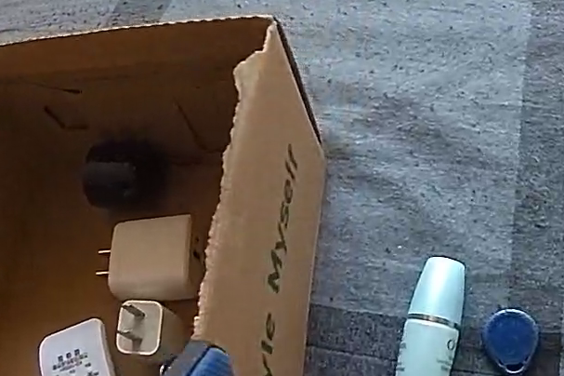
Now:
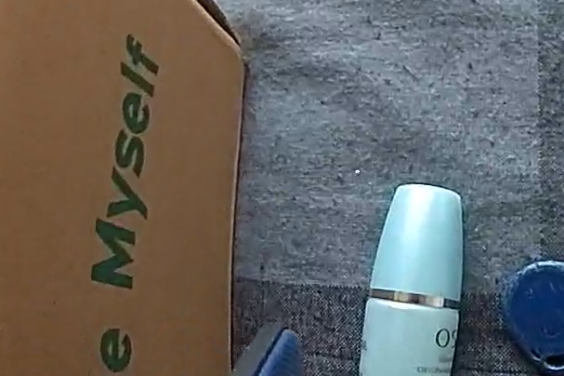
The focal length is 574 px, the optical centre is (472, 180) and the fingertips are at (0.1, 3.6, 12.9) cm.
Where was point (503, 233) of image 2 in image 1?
[486, 291]
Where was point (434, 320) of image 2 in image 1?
[448, 334]
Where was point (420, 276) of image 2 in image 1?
[441, 310]
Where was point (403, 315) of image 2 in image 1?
[431, 329]
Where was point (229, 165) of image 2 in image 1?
[314, 233]
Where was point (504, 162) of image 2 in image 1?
[490, 251]
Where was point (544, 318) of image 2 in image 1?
[507, 342]
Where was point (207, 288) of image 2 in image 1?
[301, 306]
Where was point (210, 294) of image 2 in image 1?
[302, 310]
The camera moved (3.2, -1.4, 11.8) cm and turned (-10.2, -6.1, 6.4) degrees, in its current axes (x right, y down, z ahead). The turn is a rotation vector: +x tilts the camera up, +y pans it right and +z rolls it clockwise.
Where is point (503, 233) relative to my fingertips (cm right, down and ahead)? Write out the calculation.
Match in image 1: (486, 291)
Lens distortion: small
Corrected for the turn = (486, 291) rotated by (10.2, 6.1, -6.4) degrees = (553, 182)
Disparity in y = 182 - 233 = -51 px
Pixels from centre = 182 - 180 = 2 px
Depth = (focal length * move down - pixels from centre * move ahead) / disparity = (574 * (-1.4) - 2 * 11.8) / (-51) = (-803.6 - 23.6) / (-51) = -827.2 / (-51) = 16.2 cm
Right of the camera = (x - centre x) * depth / focal length = (503 - 472) * 16.2 / 574 = 0.9 cm
Down from the camera = (y - centre y) * depth / focal length = (233 - 180) * 16.2 / 574 = 1.5 cm
Offset = (right, down, depth) - fingertips = (0.9, 1.5, 16.2) - (0.1, 3.6, 12.9) = (0.8, -2.1, 3.3) cm
Between the fingers? no
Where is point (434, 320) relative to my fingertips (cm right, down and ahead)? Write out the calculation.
Match in image 1: (448, 334)
Lens distortion: small
Corrected for the turn = (448, 334) rotated by (10.2, 6.1, -6.4) degrees = (520, 227)
Disparity in y = 227 - 320 = -93 px
Pixels from centre = 227 - 180 = 47 px
Depth = (focal length * move down - pixels from centre * move ahead) / disparity = (574 * (-1.4) - 47 * 11.8) / (-93) = (-803.6 - 554.6) / (-93) = -1358.2 / (-93) = 14.6 cm
Right of the camera = (x - centre x) * depth / focal length = (434 - 472) * 14.6 / 574 = -1.0 cm
Down from the camera = (y - centre y) * depth / focal length = (320 - 180) * 14.6 / 574 = 3.6 cm
Offset = (right, down, depth) - fingertips = (-1.0, 3.6, 14.6) - (0.1, 3.6, 12.9) = (-1.1, 0.0, 1.7) cm
Between the fingers? no
